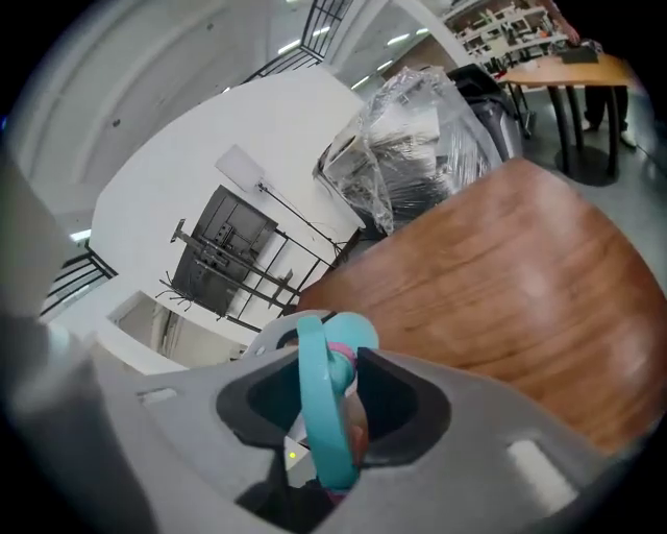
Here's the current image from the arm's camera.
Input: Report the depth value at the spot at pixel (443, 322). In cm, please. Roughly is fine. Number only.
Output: 24
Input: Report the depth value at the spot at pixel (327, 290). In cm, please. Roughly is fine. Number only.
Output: 59
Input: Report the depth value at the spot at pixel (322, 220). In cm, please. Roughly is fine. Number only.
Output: 165
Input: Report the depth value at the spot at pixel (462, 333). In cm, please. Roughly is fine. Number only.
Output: 20
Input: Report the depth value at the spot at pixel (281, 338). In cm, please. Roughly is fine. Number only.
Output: 15
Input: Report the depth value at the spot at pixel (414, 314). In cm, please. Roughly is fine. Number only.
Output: 29
